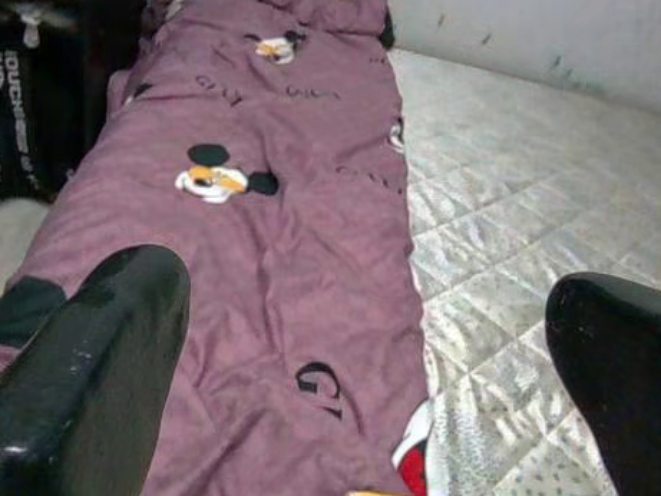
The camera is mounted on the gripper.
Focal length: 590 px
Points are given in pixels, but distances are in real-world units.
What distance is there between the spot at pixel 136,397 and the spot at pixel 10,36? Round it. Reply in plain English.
That's roughly 113 cm.
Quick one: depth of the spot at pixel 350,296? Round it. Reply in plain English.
Depth: 59 cm.
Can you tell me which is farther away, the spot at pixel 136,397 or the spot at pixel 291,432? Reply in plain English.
The spot at pixel 291,432 sits farther back.
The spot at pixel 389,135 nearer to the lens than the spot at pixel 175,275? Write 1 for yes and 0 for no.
0
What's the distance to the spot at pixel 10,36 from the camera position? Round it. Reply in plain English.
Approximately 100 cm.
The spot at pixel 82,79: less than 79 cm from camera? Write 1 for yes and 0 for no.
0
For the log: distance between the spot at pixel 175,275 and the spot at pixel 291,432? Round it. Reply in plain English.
36 cm
